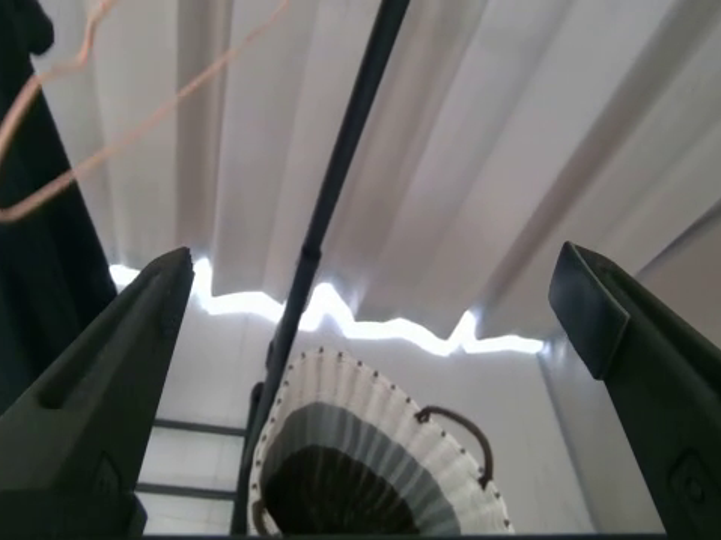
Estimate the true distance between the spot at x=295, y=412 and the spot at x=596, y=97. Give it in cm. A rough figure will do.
82
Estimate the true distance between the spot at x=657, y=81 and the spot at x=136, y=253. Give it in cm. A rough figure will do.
124
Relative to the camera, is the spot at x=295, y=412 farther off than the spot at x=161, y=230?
No
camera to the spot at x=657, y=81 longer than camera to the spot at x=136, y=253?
No
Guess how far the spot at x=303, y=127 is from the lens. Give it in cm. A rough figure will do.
97
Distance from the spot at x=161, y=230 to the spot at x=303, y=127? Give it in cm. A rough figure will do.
48
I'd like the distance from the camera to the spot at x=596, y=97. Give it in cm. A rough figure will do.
93
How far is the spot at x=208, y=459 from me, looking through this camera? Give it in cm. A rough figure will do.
106
